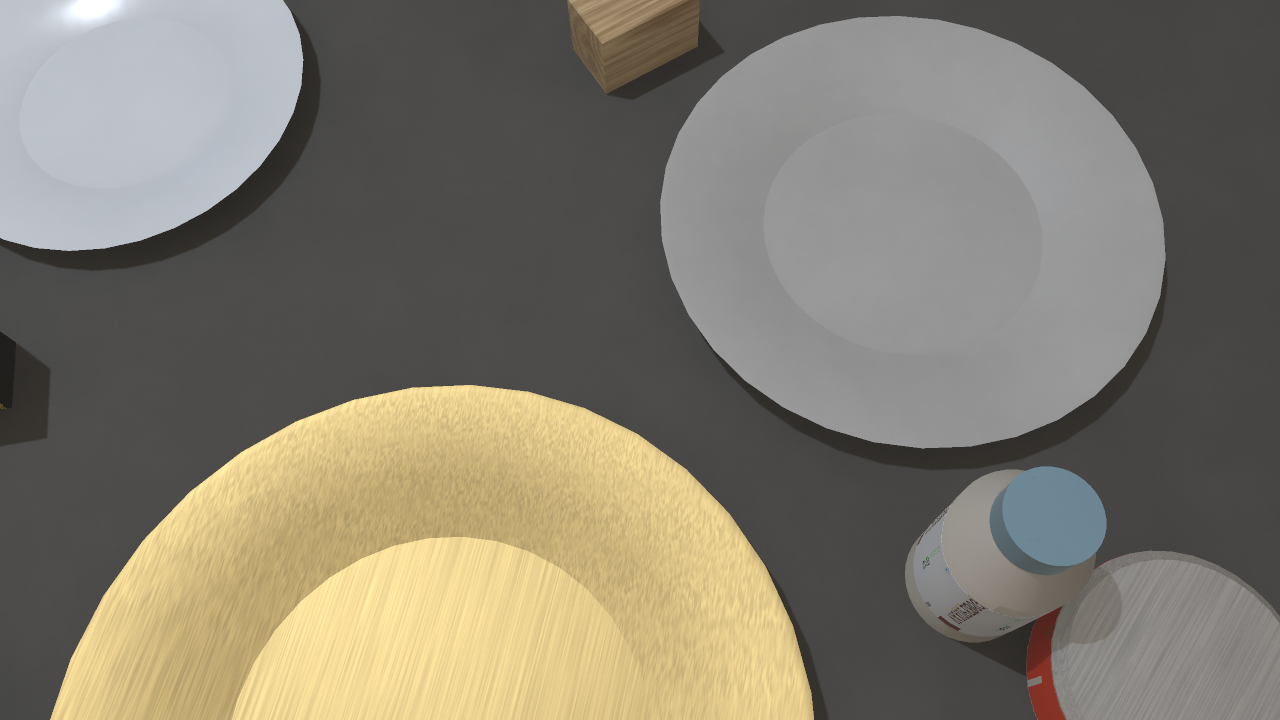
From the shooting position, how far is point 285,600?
38.6cm

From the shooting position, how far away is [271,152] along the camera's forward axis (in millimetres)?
473

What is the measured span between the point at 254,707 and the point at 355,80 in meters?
0.28

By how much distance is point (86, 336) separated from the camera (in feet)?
1.44

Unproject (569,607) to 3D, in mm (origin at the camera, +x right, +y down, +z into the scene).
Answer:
(-26, 93, 384)

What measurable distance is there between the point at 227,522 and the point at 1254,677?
36.5cm

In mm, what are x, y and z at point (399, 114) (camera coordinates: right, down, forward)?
(-113, -115, 480)

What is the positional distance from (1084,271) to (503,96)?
27.1 cm

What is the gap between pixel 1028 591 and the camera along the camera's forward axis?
313 mm

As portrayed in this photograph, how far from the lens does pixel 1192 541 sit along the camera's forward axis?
1.287 ft

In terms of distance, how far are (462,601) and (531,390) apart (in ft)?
0.29

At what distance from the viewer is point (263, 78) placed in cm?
47.6

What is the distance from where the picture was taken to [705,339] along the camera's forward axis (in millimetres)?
431

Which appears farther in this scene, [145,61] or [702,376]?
[145,61]

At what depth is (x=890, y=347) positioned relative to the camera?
1.387 ft

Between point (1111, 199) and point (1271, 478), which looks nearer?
point (1271, 478)

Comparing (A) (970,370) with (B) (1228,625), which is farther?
(A) (970,370)
